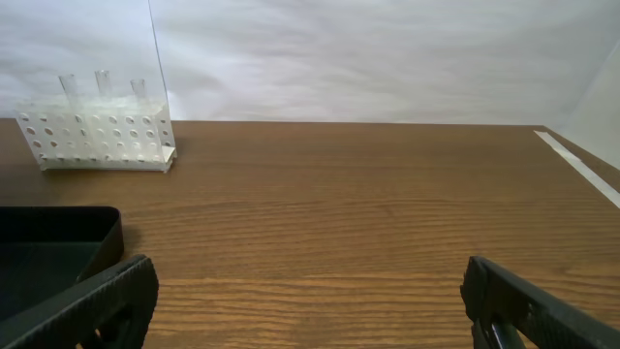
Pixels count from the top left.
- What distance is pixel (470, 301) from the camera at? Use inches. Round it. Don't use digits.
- Four inches
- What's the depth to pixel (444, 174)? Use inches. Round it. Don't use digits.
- Nineteen inches
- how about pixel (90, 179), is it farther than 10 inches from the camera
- Yes
